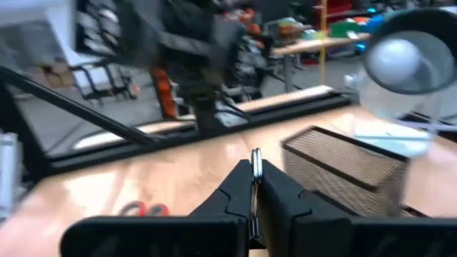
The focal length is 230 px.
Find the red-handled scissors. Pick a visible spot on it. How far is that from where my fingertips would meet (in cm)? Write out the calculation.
Where the fingertips would meet: at (252, 169), depth ≈ 10.9 cm
Red-handled scissors: at (138, 205), depth ≈ 32.4 cm
Forward = object depth - fingertip depth = 32.4 - 10.9 = 21.5 cm
Right of the fingertips ≈ -13.9 cm
Down from the fingertips ≈ 8.9 cm
Straight-line distance = √(forward² + right² + down²) = √(21.5² + (-13.9)² + 8.9²) = 27.1 cm
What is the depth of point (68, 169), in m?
0.472
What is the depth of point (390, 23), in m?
0.289
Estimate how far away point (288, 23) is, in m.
2.332
